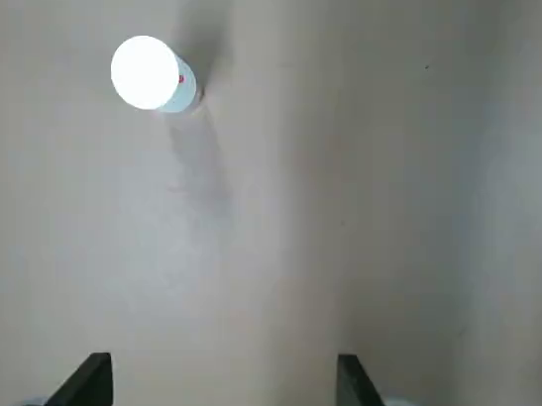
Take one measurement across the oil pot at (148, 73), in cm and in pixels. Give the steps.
True span ≈ 6.0 cm
Edges: (127, 103), (175, 53)
Span in pixels = √((175 − 127)² + (103 − 53)²) = 69 px
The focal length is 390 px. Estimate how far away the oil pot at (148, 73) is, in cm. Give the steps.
Distance from the camera = focal length × true span / span in pixels = 390 × 6.0 / 69 = 33.9 cm
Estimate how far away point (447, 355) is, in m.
0.607
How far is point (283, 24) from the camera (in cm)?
47.8
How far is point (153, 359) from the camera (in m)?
0.609
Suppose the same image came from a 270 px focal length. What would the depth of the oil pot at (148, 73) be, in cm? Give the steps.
Distance from the camera = focal length × true span / span in pixels = 270 × 6.0 / 69 = 23.5 cm
